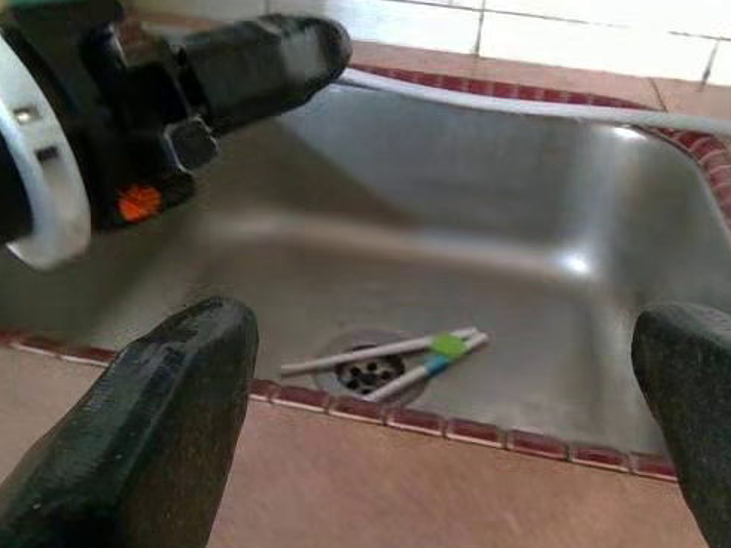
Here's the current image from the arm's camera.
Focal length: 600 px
Prompt: Out of the spot at pixel column 508, row 371 and the spot at pixel column 425, row 14, which one is the farther away?
Response: The spot at pixel column 425, row 14

Prompt: Less than 20 centimeters from the camera: is that where the spot at pixel column 469, row 399 is? Answer yes or no.
Response: No

Prompt: Relative to the spot at pixel column 219, row 94, how far back does the spot at pixel column 538, row 48 sit?
Response: 32.8 centimeters

Prompt: Depth ordering question: the spot at pixel column 655, row 499 in front of the spot at pixel column 611, row 12 relative to the camera? Answer yes or no.
Response: Yes

